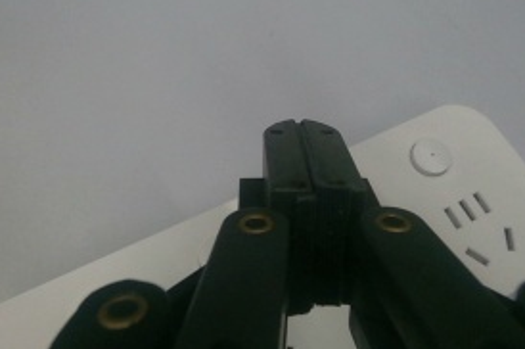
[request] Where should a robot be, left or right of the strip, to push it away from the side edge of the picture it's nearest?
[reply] right
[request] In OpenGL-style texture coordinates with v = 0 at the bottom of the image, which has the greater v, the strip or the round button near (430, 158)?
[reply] the round button
